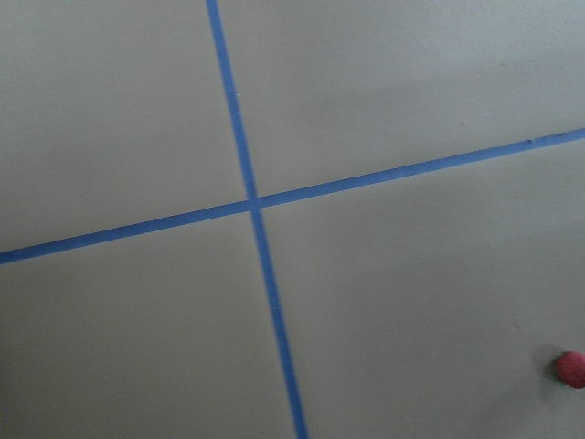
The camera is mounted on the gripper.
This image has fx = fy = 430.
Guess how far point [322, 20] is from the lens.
39.8 cm
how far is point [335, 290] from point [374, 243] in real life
5.5 cm
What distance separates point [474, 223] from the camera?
38.9 cm
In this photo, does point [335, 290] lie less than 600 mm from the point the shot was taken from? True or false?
True
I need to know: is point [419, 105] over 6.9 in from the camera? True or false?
True
